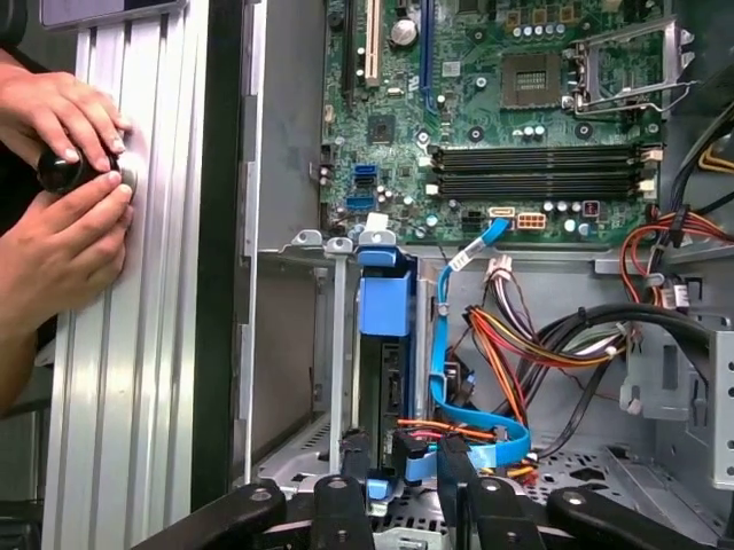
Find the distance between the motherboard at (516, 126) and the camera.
About 0.333m
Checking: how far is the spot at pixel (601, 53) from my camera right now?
About 0.319m
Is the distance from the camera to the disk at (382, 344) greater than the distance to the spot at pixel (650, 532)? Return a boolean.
True
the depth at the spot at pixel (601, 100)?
About 0.311m
